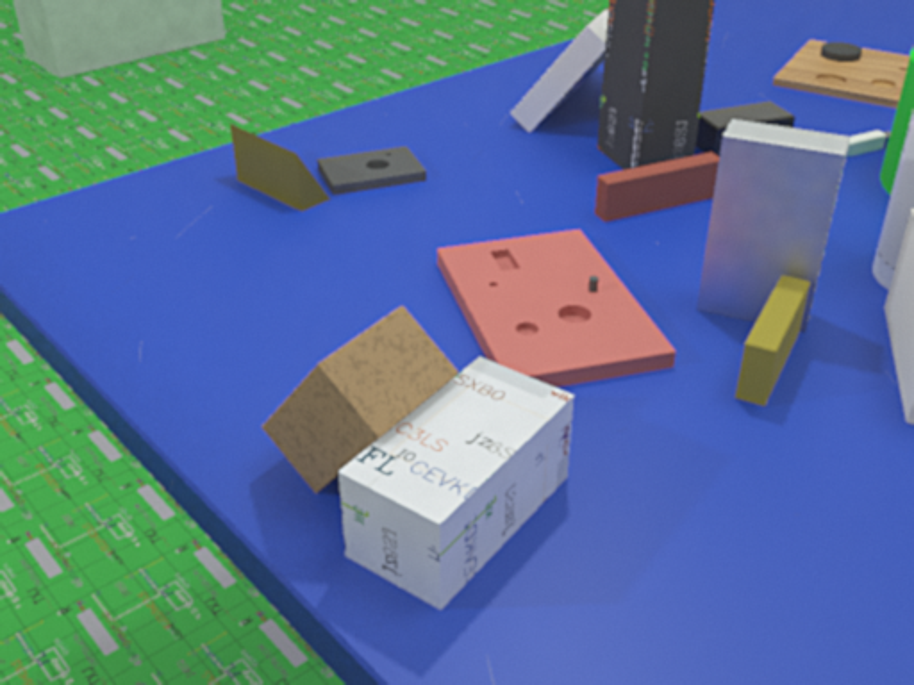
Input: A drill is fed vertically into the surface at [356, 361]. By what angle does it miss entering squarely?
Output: about 38 degrees
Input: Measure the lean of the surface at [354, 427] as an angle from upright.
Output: about 0 degrees
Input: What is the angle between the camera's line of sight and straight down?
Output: about 56 degrees
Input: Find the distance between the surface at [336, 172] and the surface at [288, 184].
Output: about 50 millimetres
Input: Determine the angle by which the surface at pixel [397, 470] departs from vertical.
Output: about 90 degrees
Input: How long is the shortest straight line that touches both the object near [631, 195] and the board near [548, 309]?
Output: about 37 millimetres
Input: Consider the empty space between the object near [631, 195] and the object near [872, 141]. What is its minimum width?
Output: about 135 millimetres
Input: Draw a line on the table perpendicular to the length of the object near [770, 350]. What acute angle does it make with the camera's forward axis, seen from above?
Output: about 62 degrees
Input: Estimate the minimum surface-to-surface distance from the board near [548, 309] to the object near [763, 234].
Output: about 39 millimetres
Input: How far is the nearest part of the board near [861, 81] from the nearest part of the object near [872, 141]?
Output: about 81 millimetres
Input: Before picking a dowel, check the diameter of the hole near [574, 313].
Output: about 20 millimetres
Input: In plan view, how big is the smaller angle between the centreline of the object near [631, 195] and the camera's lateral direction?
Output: about 24 degrees
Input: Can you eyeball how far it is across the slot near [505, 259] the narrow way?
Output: about 13 millimetres
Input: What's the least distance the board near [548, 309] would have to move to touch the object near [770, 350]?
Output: about 39 millimetres
